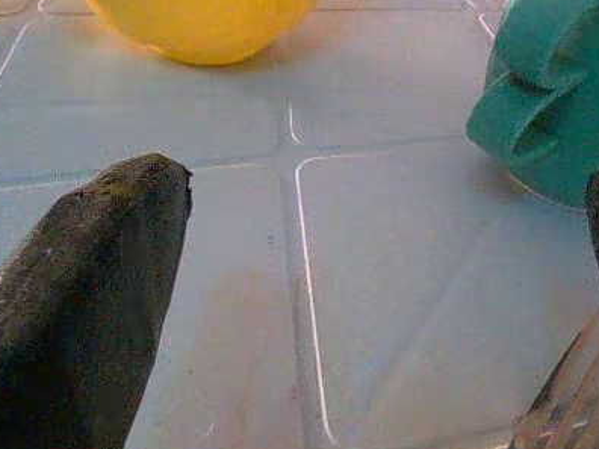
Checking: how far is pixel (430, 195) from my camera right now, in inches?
7.7 in

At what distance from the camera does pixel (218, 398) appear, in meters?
0.142 m

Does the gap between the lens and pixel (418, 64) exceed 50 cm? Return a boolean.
false

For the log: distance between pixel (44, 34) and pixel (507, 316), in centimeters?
20.7 cm

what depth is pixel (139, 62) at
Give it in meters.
0.238 m

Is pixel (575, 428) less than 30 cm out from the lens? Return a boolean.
true

